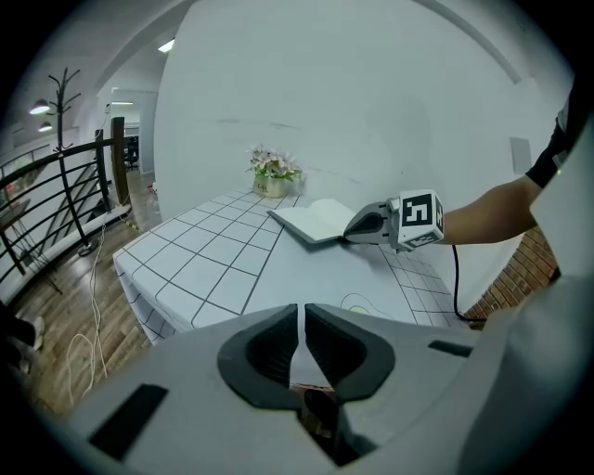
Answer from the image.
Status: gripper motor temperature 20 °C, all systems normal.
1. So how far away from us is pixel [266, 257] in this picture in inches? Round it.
10 inches.
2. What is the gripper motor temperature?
The gripper motor temperature is 20 °C.
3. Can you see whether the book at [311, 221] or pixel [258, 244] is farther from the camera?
The book at [311, 221].
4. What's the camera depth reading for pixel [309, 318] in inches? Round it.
4 inches.
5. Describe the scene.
A table with a white, black-lined grid cover stands against a pale wall, with an open book and a pot of flowers on it. An arm reaches in from the right with a gripper at the book, while another gripper's dark jaws are in the foreground. On the left are a dark railing, a coat stand and a wooden floor.
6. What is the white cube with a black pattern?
A marker cube on a gripper
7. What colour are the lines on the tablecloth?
The lines on the tablecloth are black.
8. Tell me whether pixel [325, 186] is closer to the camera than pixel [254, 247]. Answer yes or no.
No.
